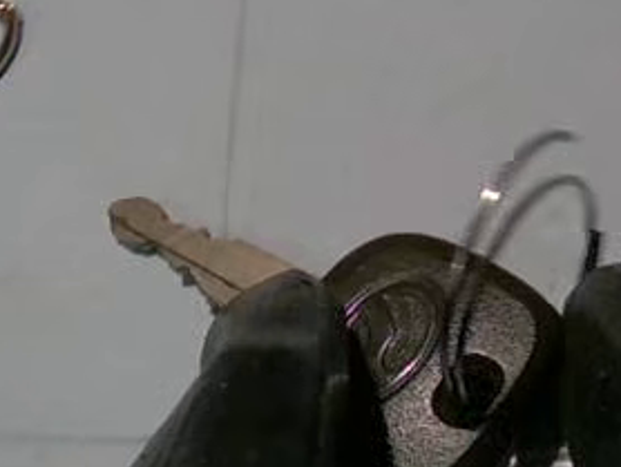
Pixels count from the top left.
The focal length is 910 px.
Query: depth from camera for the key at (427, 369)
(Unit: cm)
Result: 10.4 cm or so.
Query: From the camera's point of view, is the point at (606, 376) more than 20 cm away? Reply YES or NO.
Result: NO.
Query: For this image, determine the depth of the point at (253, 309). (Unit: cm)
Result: Somewhere near 9.9 cm.
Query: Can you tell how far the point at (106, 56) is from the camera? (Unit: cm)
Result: It's about 17.1 cm away.
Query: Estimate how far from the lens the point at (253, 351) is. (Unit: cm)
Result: The camera is 8.5 cm from the point at (253, 351).
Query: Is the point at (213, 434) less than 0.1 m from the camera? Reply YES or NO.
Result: YES.
